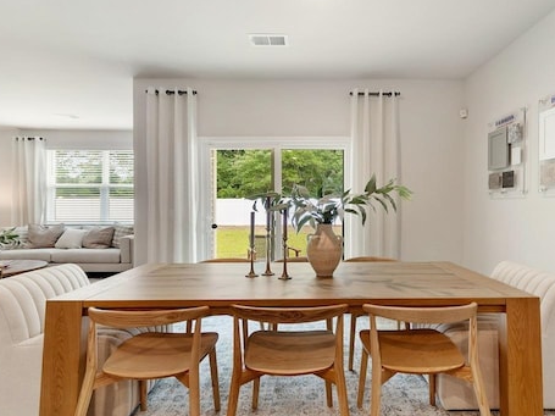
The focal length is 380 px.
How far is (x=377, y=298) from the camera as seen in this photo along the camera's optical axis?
65.9 inches

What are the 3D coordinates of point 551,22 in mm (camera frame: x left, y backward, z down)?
(-2007, -2576, -1356)

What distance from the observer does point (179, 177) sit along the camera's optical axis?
14.1 feet

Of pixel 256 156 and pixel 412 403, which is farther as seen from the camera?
pixel 256 156

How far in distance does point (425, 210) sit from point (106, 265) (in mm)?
4919

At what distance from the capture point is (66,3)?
9.05 feet

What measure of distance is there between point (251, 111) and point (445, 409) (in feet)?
11.2

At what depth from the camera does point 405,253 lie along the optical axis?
421cm

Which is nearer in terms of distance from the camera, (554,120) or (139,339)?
(139,339)

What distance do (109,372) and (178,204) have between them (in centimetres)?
271

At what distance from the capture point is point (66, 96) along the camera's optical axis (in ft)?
16.9

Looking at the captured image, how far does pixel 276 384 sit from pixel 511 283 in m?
1.61

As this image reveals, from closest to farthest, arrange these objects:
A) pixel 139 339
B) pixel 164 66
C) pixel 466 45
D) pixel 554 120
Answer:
pixel 139 339 → pixel 554 120 → pixel 466 45 → pixel 164 66

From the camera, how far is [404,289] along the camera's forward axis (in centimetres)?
182

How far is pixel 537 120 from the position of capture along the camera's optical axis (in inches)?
108

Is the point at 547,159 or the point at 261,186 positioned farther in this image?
the point at 261,186

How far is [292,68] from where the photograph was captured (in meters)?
3.90

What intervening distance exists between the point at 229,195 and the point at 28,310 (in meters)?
2.58

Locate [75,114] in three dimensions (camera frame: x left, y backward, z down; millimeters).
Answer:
(3040, -6067, -1428)

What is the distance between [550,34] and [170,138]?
368 cm

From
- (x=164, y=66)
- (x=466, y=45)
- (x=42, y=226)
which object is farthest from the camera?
(x=42, y=226)

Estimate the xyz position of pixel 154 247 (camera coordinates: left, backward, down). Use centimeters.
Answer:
(133, -430, 43)

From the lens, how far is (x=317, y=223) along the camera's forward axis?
7.16ft
